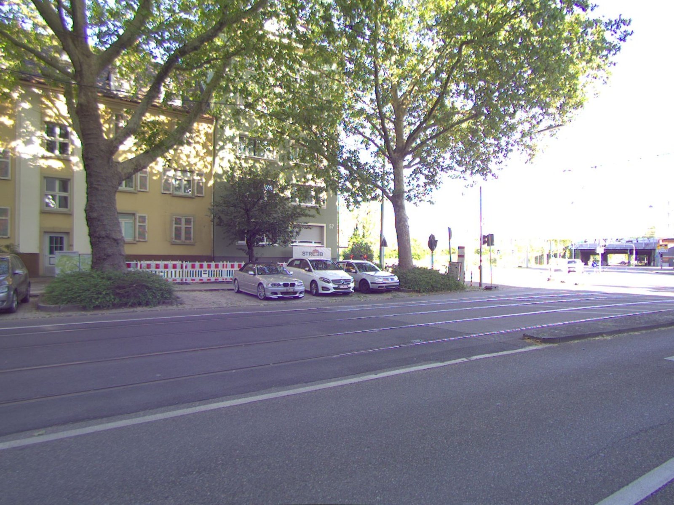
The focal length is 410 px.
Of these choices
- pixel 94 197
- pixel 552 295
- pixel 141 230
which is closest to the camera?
pixel 94 197

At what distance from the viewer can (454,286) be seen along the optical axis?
21.0 m

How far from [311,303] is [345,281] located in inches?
178

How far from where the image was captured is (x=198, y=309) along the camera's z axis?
36.7 feet

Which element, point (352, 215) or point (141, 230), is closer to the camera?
point (141, 230)

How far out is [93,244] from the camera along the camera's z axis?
13.5m

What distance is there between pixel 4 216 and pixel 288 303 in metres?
18.0

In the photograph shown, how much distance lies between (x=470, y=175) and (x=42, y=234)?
26974 mm

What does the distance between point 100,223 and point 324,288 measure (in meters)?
8.45

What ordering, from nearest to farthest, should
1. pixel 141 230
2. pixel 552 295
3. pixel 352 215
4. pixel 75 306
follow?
1. pixel 75 306
2. pixel 552 295
3. pixel 141 230
4. pixel 352 215

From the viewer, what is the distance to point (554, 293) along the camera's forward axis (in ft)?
55.9

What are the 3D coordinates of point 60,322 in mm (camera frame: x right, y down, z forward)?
(-5733, 1392, 8435)

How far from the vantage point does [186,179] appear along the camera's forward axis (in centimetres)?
2700

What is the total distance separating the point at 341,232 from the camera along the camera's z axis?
69.1 metres

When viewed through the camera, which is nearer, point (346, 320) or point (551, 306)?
point (346, 320)

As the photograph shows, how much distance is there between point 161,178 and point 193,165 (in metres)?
2.26

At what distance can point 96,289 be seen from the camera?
12.3 metres

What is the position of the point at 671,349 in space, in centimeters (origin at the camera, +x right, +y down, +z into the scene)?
(539, 150, 681)

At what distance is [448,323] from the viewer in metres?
8.81

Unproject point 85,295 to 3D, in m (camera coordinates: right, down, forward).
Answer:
(-7.36, 1.20, 11.97)

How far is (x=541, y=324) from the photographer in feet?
29.3

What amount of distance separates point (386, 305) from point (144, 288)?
761 centimetres

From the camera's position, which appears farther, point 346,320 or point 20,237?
point 20,237
